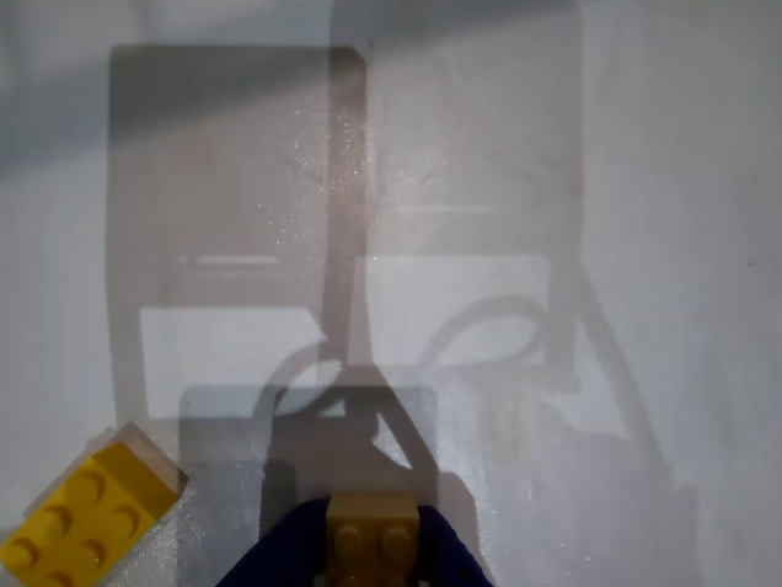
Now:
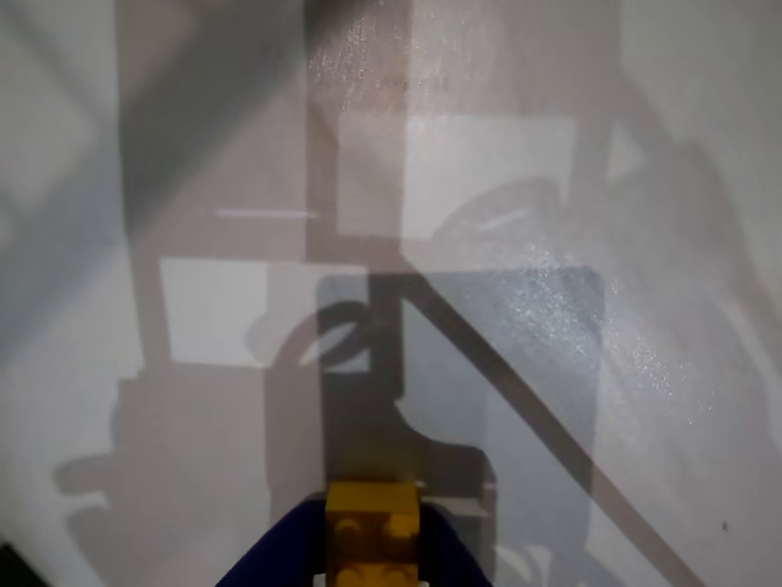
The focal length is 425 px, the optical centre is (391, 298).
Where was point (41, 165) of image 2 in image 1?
out of view
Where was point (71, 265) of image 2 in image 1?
out of view
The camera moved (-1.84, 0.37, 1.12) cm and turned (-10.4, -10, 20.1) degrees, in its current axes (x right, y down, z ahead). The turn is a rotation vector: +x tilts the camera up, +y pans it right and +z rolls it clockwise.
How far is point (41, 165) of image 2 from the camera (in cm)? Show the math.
Match in image 1: out of view, so can't triangulate
Estimated depth ~ 8.1 cm
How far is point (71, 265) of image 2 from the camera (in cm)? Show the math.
Match in image 1: out of view, so can't triangulate
Estimated depth ~ 8.6 cm
